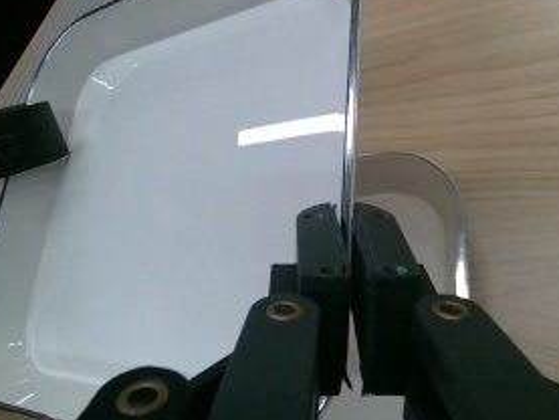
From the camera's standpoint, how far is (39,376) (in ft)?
0.595

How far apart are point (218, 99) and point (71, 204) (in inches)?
3.38

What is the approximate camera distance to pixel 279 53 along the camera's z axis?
0.165 metres

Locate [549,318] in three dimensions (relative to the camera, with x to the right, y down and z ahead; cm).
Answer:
(8.8, 3.5, 13.6)

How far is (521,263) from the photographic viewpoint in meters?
0.148

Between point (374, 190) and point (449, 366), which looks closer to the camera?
point (449, 366)

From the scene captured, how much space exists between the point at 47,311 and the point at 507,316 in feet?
0.604

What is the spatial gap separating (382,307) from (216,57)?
13.9 cm

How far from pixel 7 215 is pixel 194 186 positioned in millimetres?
91

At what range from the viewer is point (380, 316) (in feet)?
0.243

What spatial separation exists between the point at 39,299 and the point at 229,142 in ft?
0.367

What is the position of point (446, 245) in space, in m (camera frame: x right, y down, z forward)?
(0.064, 0.013, 0.162)

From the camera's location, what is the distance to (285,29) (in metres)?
0.166

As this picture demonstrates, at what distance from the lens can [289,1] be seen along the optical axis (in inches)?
6.65

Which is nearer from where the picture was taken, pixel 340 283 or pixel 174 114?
pixel 340 283

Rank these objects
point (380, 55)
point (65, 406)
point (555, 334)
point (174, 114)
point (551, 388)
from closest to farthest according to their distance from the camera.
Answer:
point (551, 388), point (555, 334), point (65, 406), point (174, 114), point (380, 55)

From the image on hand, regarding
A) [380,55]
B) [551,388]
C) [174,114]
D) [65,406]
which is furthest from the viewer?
[380,55]

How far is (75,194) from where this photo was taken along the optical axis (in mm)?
203

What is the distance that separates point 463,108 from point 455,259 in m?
0.072

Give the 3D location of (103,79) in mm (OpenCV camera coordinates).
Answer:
(-81, -61, 209)

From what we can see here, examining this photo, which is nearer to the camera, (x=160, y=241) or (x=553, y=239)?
(x=553, y=239)

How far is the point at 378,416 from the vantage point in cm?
14.8

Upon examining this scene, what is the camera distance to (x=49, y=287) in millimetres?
196
